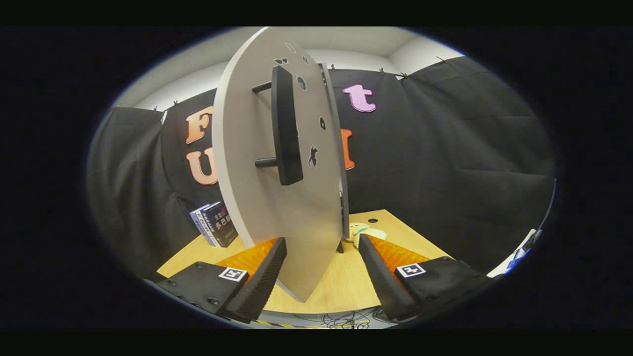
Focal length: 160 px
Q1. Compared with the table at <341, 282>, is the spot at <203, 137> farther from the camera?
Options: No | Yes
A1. Yes

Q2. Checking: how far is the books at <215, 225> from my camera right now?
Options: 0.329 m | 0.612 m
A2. 0.612 m

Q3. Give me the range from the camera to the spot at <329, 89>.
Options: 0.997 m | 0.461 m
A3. 0.461 m

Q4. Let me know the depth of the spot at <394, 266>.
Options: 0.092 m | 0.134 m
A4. 0.092 m

